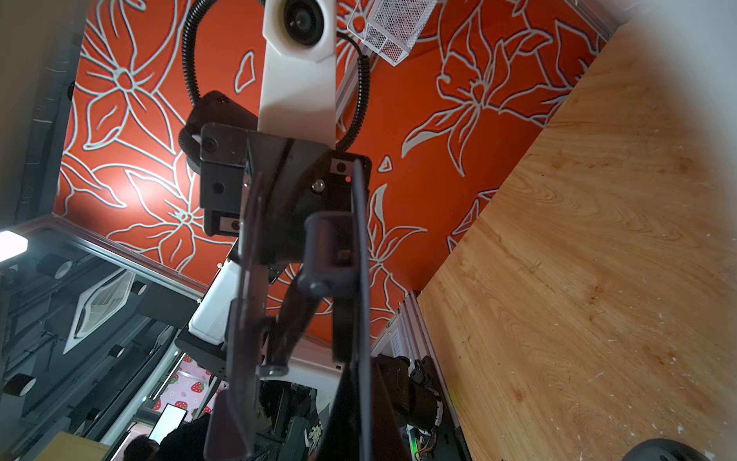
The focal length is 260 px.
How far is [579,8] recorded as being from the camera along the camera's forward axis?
0.551m

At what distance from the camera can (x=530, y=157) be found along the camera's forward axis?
57.3 cm

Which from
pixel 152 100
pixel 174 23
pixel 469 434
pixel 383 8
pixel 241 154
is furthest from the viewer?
pixel 152 100

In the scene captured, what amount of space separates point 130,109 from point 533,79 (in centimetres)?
91.5

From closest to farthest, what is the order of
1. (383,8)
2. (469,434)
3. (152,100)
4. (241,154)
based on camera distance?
(241,154), (469,434), (383,8), (152,100)

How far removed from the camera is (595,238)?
38.2cm

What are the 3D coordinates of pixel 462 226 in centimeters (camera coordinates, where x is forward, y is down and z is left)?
(72.4, -1.1, -25.4)

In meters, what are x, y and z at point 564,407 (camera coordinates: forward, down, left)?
(0.329, 0.198, -0.235)

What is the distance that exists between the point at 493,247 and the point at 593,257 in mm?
186

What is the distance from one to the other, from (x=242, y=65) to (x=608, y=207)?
701mm

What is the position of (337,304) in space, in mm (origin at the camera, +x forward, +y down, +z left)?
(89, 23, 11)

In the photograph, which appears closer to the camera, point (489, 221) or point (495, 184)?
point (489, 221)

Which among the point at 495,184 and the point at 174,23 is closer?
the point at 174,23

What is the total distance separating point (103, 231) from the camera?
680mm

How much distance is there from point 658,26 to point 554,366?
1.763ft

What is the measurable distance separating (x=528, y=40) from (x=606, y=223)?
42.2 centimetres

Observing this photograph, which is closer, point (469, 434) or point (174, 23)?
point (469, 434)

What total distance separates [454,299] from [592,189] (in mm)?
309

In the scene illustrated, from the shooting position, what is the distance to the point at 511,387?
0.397 m

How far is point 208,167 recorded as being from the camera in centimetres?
16.3

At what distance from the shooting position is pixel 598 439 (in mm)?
292

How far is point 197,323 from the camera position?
361mm

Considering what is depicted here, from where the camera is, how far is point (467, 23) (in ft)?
1.819
